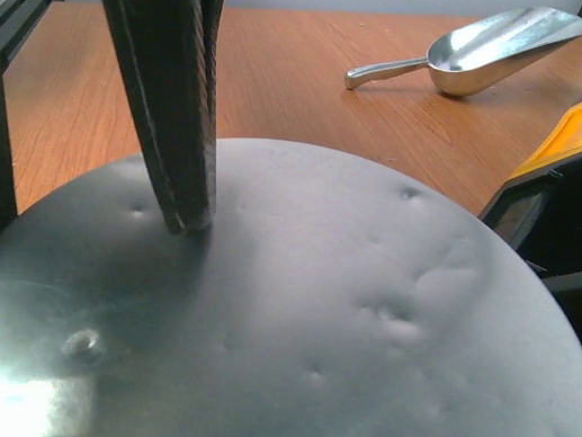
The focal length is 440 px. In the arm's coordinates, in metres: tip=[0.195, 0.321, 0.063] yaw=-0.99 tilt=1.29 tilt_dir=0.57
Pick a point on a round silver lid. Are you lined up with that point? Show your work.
Round silver lid: at (345, 358)
Going straight down, the gripper lands at: (248, 413)
Offset right in the picture: about 0.010 m
Offset up in the picture: about -0.016 m, after correcting for the viewing angle (in raw pixels, the point is above the landing spot)
Picture right, in the arm's axes = (cos(yaw), sin(yaw)) = (cos(-0.99), sin(-0.99)) = (0.549, -0.836)
Picture up, in the arm's axes = (-sin(yaw), cos(yaw)) = (0.836, 0.549)
Move = offset right * picture right + offset up * picture up = 0.010 * (0.549, -0.836) + (-0.016) * (0.836, 0.549) = (-0.008, -0.017) m
New position = tip + move = (0.195, 0.321) + (-0.008, -0.017) = (0.187, 0.304) m
Length of the move = sqrt((-0.008)^2 + (-0.017)^2) = 0.019 m
Lined up (within 0.02 m)? 0.019 < 0.02, so yes
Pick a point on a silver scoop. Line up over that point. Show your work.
Silver scoop: at (480, 54)
Going straight down, the gripper lands at: (248, 413)
Offset right in the picture: about 0.181 m
Offset up in the picture: about 0.320 m
Picture right, in the arm's axes = (cos(yaw), sin(yaw)) = (cos(-0.99), sin(-0.99)) = (0.549, -0.836)
Picture up, in the arm's axes = (-sin(yaw), cos(yaw)) = (0.836, 0.549)
Move = offset right * picture right + offset up * picture up = 0.181 * (0.549, -0.836) + 0.320 * (0.836, 0.549) = (0.367, 0.024) m
New position = tip + move = (0.195, 0.321) + (0.367, 0.024) = (0.562, 0.345) m
Length of the move = sqrt(0.367^2 + 0.024^2) = 0.368 m
Lined up before the move (within 0.02 m)? 0.368 >= 0.02, so no
